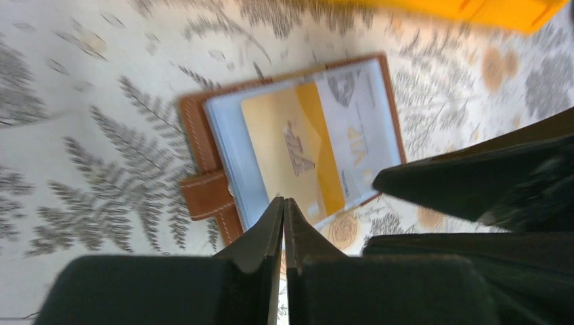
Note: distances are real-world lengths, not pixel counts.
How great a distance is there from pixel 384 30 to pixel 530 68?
0.253 meters

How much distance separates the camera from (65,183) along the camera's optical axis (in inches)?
5.16

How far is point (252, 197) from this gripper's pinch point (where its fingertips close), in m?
0.022

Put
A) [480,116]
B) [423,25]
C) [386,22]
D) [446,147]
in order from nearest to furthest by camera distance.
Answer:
[386,22]
[423,25]
[446,147]
[480,116]

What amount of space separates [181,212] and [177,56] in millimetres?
83

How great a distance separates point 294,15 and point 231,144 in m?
0.098

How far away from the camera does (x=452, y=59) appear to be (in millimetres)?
272

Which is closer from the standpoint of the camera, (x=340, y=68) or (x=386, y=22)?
(x=340, y=68)

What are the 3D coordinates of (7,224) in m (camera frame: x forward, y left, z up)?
(0.122, 0.119, -0.025)

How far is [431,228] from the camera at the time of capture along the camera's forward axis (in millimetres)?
265

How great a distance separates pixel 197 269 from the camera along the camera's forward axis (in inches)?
1.27

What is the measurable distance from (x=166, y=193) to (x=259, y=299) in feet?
0.385

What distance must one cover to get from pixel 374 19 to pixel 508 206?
0.532ft

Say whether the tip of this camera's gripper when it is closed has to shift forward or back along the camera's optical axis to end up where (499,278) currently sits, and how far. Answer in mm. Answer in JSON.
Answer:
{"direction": "back", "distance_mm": 61}

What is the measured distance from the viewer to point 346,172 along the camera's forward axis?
199mm

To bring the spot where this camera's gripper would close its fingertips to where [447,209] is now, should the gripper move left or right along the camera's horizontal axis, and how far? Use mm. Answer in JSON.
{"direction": "right", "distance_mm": 80}

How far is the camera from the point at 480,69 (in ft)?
0.972

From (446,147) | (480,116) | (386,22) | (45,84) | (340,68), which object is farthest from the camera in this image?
(480,116)

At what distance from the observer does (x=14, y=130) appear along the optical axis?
12.2 centimetres

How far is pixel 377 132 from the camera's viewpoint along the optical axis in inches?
8.37

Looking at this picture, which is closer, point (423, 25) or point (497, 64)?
point (423, 25)

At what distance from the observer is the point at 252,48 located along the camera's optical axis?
173 mm

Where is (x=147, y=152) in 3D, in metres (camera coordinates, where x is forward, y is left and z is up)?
(0.147, 0.072, 0.007)

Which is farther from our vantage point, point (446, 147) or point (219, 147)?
point (446, 147)

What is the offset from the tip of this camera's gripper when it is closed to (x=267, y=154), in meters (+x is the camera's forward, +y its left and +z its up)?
(0.015, 0.010, 0.025)

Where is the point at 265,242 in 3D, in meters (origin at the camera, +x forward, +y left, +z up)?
(0.087, 0.007, -0.023)

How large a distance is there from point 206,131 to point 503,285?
14.0cm
